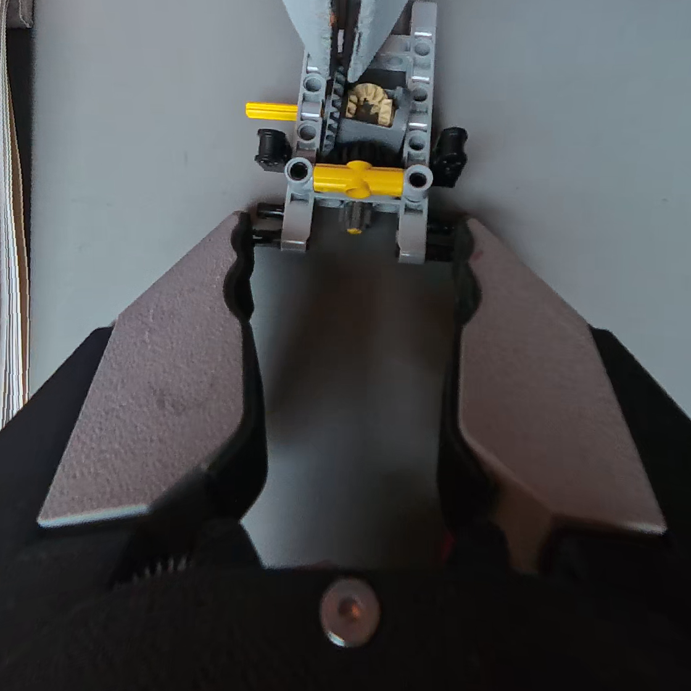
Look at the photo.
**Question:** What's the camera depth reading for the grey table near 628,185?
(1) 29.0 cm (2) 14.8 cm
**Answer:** 2

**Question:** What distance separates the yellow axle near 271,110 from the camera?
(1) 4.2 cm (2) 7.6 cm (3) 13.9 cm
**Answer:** 3

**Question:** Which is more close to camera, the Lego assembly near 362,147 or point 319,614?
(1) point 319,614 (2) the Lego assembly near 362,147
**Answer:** 1

